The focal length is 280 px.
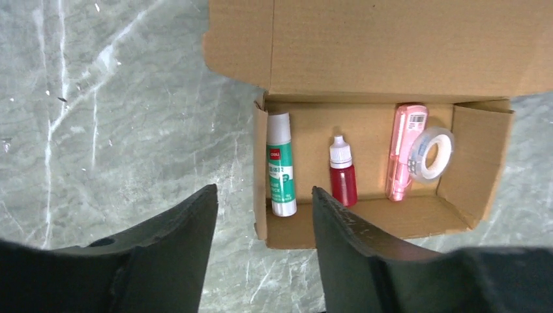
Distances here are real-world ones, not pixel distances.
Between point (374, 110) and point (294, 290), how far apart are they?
0.19 meters

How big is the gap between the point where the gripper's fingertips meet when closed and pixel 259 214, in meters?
0.05

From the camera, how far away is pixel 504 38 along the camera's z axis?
6.79 inches

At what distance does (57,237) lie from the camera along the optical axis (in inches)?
8.73

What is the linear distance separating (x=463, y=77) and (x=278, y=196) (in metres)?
0.15

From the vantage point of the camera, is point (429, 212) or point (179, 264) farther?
point (429, 212)

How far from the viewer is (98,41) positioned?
187 millimetres

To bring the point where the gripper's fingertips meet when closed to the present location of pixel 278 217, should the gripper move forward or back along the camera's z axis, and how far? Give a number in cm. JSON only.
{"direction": "forward", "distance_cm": 7.8}

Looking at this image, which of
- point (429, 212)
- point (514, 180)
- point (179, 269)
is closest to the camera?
point (179, 269)

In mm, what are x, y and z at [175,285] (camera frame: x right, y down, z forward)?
(-31, 40, 88)

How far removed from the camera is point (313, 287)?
0.28 meters

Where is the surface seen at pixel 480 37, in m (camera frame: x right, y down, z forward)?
(0.125, -0.074, 0.170)

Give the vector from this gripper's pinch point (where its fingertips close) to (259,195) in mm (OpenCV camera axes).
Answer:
(-4, 7, 38)

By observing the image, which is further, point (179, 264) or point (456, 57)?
point (456, 57)

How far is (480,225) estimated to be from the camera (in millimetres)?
293

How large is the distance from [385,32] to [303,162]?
0.11 m

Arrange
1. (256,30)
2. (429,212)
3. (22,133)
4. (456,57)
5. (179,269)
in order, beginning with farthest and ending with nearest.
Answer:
(429,212)
(22,133)
(456,57)
(256,30)
(179,269)

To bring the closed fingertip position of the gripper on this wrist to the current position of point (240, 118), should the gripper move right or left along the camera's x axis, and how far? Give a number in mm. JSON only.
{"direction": "left", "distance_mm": 21}

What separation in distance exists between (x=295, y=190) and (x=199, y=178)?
0.265 feet

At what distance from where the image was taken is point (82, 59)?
0.19m

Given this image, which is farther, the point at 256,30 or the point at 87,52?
the point at 87,52

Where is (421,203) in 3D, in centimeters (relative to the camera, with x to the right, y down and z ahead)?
(13.4, 4.2, 25.8)

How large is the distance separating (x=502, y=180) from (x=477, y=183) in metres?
0.08

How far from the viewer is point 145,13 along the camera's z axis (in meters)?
0.19

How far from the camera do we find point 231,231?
0.807 ft

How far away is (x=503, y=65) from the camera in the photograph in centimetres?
18.0

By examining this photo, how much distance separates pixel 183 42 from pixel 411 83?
155 millimetres
